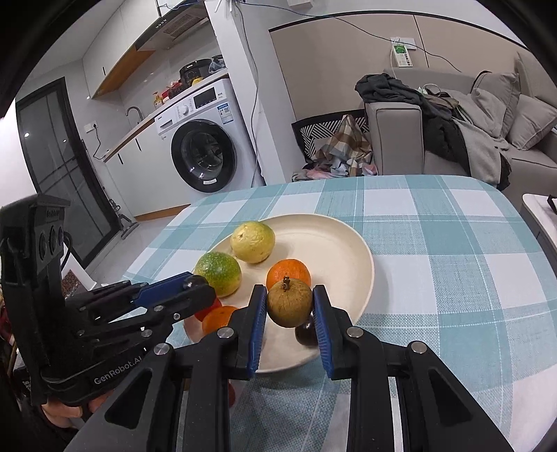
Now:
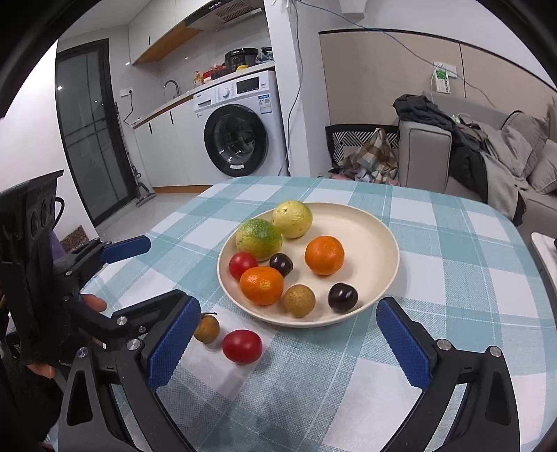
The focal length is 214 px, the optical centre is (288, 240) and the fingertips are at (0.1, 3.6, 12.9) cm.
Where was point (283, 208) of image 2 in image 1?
[239, 233]
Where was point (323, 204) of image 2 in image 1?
[286, 216]
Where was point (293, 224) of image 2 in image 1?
[252, 249]
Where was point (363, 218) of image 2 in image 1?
[330, 225]
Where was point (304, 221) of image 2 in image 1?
[264, 243]
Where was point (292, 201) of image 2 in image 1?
[249, 222]
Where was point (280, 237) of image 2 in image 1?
[238, 268]
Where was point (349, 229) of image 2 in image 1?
[317, 241]
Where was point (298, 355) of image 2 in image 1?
[274, 403]
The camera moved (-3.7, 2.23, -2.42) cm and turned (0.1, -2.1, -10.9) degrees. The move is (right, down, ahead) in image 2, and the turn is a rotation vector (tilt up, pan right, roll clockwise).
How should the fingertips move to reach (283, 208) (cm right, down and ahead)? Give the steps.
Same point in image 1: (239, 233)
Lens distortion: small
Corrected for the turn = (239, 233) rotated by (-0.1, 2.1, 10.9) degrees = (249, 225)
Disparity in x = 249 - 283 = -34 px
Pixels from centre = 249 - 288 = -39 px
Depth = (focal length * move right - pixels from centre * move ahead) / disparity = (214 * (-3.7) - (-39) * (-2.42)) / (-34) = (-791.8 - 94.38) / (-34) = -886.18 / (-34) = 26.1 cm
Right of the camera = (x - centre x) * depth / focal length = (283 - 288) * 26.1 / 214 = -0.6 cm
Down from the camera = (y - centre y) * depth / focal length = (208 - 240) * 26.1 / 214 = -3.9 cm
From the fingertips = (right, down, depth) - fingertips = (-0.6, -3.9, 26.1) - (0.1, 3.6, 12.9) = (-0.7, -7.5, 13.2) cm
Between the fingers? no
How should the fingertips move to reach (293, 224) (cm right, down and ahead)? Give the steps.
Same point in image 1: (252, 249)
Lens distortion: small
Corrected for the turn = (252, 249) rotated by (-0.1, 2.1, 10.9) degrees = (259, 243)
Disparity in x = 259 - 293 = -34 px
Pixels from centre = 259 - 288 = -29 px
Depth = (focal length * move right - pixels from centre * move ahead) / disparity = (214 * (-3.7) - (-29) * (-2.42)) / (-34) = (-791.8 - 70.18) / (-34) = -861.98 / (-34) = 25.4 cm
Right of the camera = (x - centre x) * depth / focal length = (293 - 288) * 25.4 / 214 = 0.6 cm
Down from the camera = (y - centre y) * depth / focal length = (224 - 240) * 25.4 / 214 = -1.9 cm
From the fingertips = (right, down, depth) - fingertips = (0.6, -1.9, 25.4) - (0.1, 3.6, 12.9) = (0.5, -5.5, 12.5) cm
Between the fingers? no
